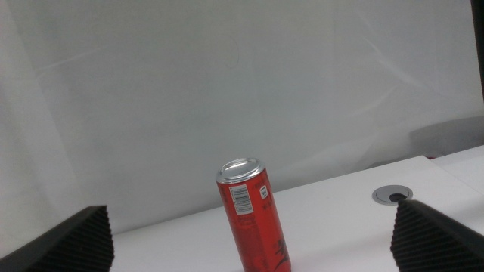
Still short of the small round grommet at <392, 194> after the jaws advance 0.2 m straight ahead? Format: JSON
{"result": true}

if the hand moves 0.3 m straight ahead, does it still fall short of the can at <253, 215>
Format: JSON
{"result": false}

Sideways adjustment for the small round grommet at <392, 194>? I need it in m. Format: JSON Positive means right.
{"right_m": 0.211}

